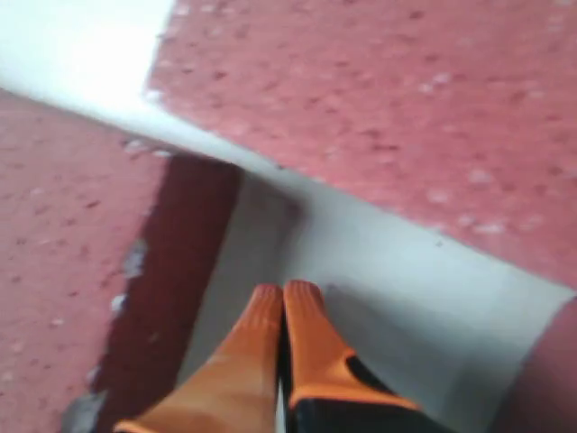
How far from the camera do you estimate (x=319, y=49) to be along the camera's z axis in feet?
0.312

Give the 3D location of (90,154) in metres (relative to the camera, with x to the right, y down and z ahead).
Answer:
(-0.049, -0.011, 0.112)

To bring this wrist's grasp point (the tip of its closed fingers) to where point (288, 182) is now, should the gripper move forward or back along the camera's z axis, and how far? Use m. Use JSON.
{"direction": "forward", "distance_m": 0.026}

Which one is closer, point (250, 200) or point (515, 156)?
point (515, 156)

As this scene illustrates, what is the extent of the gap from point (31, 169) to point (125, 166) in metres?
0.029

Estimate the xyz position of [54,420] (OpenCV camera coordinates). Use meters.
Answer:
(-0.058, 0.055, 0.111)

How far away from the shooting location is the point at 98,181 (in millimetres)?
110

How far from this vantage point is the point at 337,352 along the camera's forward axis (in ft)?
0.270

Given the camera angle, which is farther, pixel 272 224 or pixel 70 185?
pixel 272 224

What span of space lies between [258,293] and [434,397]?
6.5 cm

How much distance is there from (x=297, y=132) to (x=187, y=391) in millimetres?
54

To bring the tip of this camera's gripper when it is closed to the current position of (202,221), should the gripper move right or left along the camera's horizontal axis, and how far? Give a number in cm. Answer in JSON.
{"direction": "left", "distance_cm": 2.5}

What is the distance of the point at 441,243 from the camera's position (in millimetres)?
131

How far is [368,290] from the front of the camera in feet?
0.450

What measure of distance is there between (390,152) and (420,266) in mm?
55

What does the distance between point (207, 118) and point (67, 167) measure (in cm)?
4.1

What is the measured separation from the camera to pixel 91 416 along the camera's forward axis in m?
0.108

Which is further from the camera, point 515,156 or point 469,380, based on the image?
point 469,380

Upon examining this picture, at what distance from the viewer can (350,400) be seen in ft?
0.220

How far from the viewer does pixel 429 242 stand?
0.132 metres

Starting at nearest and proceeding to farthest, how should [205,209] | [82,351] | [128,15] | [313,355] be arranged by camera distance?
[313,355], [82,351], [205,209], [128,15]

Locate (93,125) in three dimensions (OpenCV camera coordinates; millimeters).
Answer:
(-49, -18, 112)

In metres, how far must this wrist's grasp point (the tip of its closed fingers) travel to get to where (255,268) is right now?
0.031

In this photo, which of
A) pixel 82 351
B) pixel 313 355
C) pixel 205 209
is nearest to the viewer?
pixel 313 355

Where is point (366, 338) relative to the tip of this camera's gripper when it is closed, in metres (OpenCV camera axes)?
(0.025, 0.011, 0.017)

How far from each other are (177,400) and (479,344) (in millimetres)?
94

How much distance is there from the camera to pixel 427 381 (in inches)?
5.15
